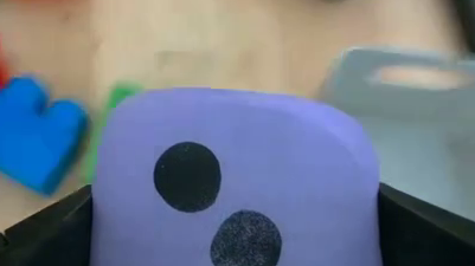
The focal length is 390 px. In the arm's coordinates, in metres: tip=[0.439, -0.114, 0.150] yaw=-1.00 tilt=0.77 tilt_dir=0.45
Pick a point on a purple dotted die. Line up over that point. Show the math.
Purple dotted die: at (237, 255)
Going straight down, the gripper lands at: (230, 197)
Gap right in the image ≈ 0.000 m
Gap up in the image ≈ -0.017 m
Image right, in the arm's axes = (cos(yaw), sin(yaw)) = (cos(-1.00), sin(-1.00)) = (0.540, -0.841)
Image up, in the arm's axes = (-sin(yaw), cos(yaw)) = (0.841, 0.540)
Move = gap right × image right + gap up × image up = 0.000 × (0.540, -0.841) + (-0.017) × (0.841, 0.540) = (-0.014, -0.009) m
Goal = tip + move = (0.439, -0.114) + (-0.014, -0.009) = (0.425, -0.123) m
Length of the move = √((-0.014)² + (-0.009)²) = 0.017 m
Already lined up (within 0.02 m)? 0.017 < 0.02, so yes
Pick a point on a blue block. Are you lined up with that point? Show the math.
Blue block: at (21, 136)
Going straight down, the gripper lands at: (230, 197)
Gap right in the image ≈ -0.097 m
Gap up in the image ≈ 0.058 m
Image right, in the arm's axes = (cos(yaw), sin(yaw)) = (cos(-1.00), sin(-1.00)) = (0.540, -0.841)
Image up, in the arm's axes = (-sin(yaw), cos(yaw)) = (0.841, 0.540)
Move = gap right × image right + gap up × image up = -0.097 × (0.540, -0.841) + 0.058 × (0.841, 0.540) = (-0.004, 0.113) m
Goal = tip + move = (0.439, -0.114) + (-0.004, 0.113) = (0.435, -0.001) m
Length of the move = √((-0.004)² + 0.113²) = 0.113 m
Lined up (within 0.02 m)? 0.113 ≥ 0.02, so no
